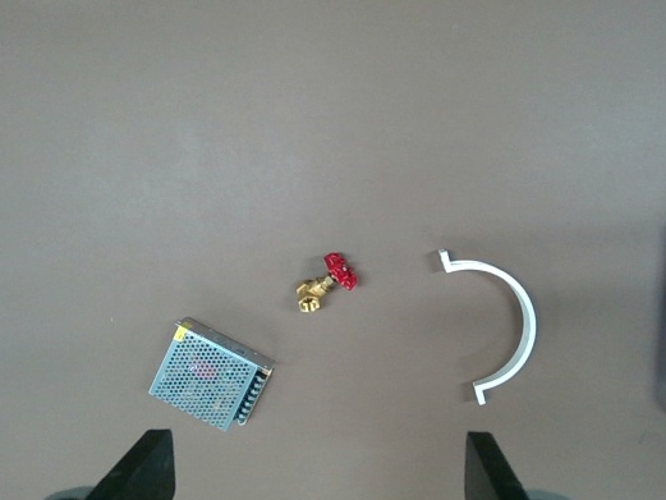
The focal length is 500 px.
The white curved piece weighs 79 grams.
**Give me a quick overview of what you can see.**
I'm looking at a plain grey-brown surface with three separate items on it. There's a perforated metal box on the left, a small brass fitting with a red knob near the middle, and a white C-shaped piece on the right. Two dark gripper fingers show at the bottom edge.

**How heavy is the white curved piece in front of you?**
The white curved piece weighs 79 grams.

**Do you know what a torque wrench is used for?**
A torque wrench is used to tighten a bolt or nut to a specific torque.

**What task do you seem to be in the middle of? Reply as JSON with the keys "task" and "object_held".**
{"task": "unclear, possibly getting ready to pick up one of the items on the surface", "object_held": null}

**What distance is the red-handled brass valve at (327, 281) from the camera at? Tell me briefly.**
The red-handled brass valve at (327, 281) sits about 59.4 cm away.

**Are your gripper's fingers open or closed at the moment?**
Open, spread wide apart

